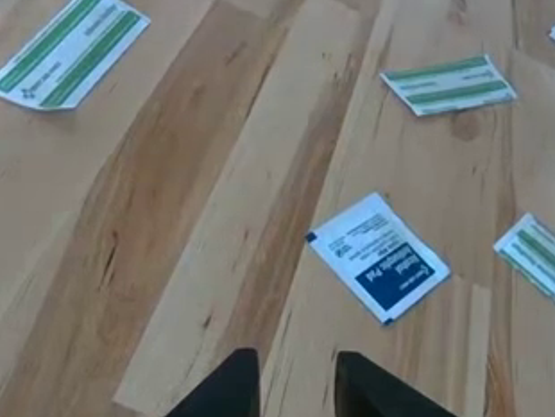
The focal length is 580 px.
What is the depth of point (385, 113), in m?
0.305
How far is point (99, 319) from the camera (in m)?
0.199
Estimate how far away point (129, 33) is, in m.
0.279
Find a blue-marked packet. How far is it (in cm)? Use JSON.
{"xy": [367, 246], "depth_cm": 25.3}
